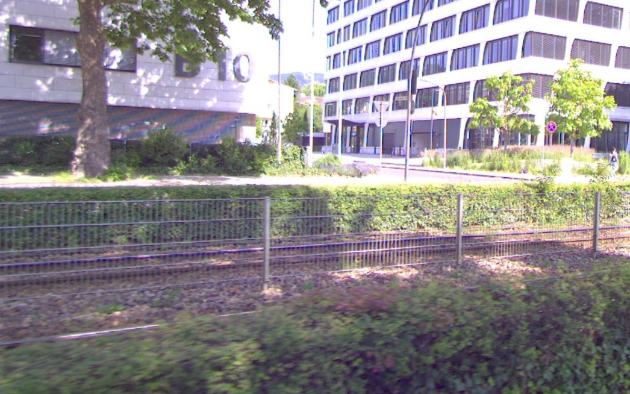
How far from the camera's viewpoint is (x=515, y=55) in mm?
50372

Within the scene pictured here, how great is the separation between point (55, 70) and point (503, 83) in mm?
29504

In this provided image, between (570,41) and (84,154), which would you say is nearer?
(84,154)

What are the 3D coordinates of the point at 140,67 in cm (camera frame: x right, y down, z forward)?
(-858, -629, 3120)

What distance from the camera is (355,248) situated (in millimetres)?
7541

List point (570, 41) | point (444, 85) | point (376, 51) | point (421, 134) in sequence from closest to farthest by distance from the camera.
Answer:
point (570, 41)
point (444, 85)
point (421, 134)
point (376, 51)

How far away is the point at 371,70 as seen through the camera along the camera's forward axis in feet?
253

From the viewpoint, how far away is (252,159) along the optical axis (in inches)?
1031

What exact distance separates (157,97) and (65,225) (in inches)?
937

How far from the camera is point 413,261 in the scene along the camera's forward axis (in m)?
7.28

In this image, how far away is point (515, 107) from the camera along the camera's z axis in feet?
166

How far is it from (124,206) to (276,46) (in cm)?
1860

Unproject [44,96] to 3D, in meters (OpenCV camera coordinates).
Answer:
(-12.43, -4.60, 29.98)

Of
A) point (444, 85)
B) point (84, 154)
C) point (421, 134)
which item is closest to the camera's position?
point (84, 154)

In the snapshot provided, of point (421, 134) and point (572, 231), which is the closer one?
point (572, 231)

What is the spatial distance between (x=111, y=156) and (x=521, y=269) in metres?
19.9

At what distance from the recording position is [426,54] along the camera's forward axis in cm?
6577

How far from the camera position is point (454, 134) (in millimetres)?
60287

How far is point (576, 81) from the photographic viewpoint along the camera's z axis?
123 feet

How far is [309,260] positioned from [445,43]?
57.7 m

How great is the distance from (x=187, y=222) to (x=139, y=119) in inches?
946

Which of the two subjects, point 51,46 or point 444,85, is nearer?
point 51,46

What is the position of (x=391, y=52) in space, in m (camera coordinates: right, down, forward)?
(9.56, -17.31, 72.54)
